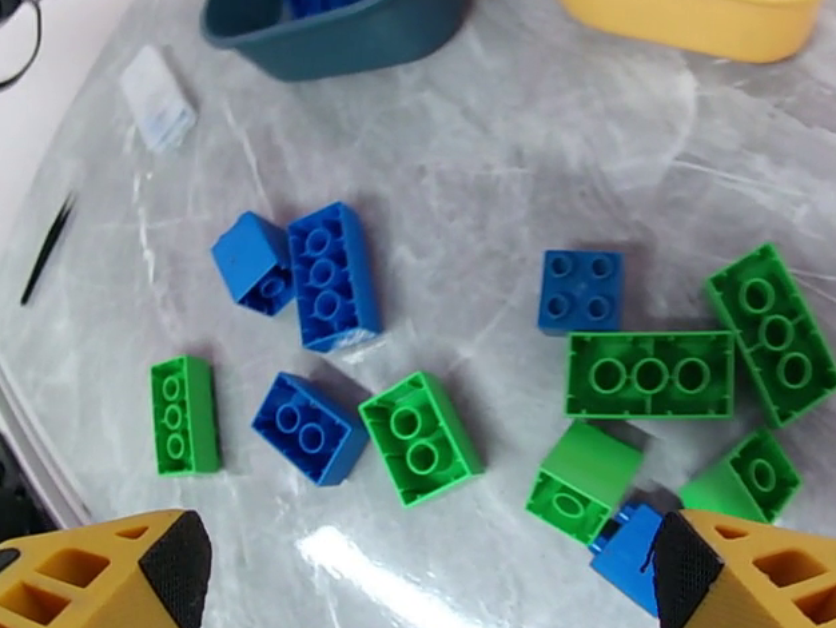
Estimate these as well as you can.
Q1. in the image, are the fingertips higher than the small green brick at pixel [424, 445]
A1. No.

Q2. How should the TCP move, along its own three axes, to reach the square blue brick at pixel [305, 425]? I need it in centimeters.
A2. The fingertips will meet the square blue brick at pixel [305, 425] after a gripper-frame move of 5.5 centimeters to the left, 8.7 centimeters down and 12.4 centimeters forward.

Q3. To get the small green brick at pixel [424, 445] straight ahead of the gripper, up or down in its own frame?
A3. In the gripper frame, pointing straight at the small green brick at pixel [424, 445] requires the gripper to move down.

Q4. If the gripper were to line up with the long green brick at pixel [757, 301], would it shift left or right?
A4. The long green brick at pixel [757, 301]? right.

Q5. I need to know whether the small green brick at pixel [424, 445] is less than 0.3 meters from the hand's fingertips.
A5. yes

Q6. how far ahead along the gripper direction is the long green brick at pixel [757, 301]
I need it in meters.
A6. 0.101 meters ahead.

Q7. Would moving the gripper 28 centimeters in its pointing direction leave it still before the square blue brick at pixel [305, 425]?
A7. no

